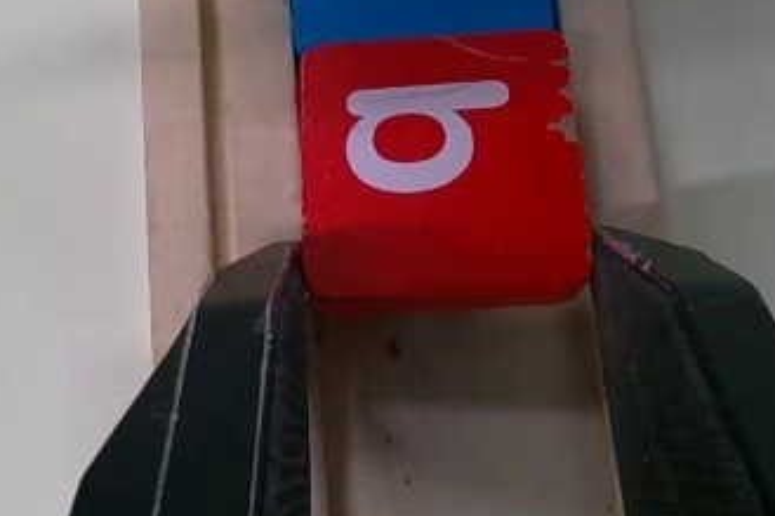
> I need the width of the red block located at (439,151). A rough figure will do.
3 cm.
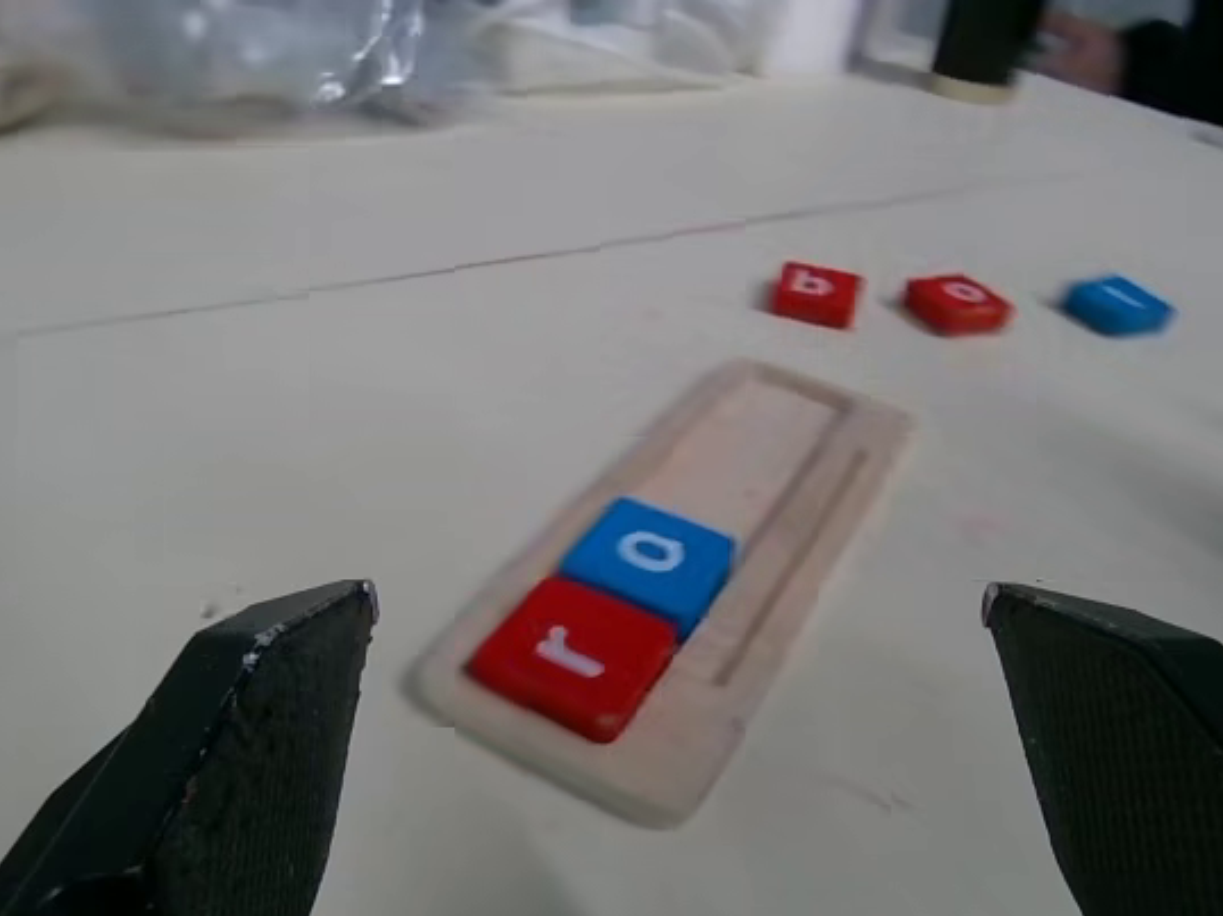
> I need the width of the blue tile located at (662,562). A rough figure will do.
3 cm.
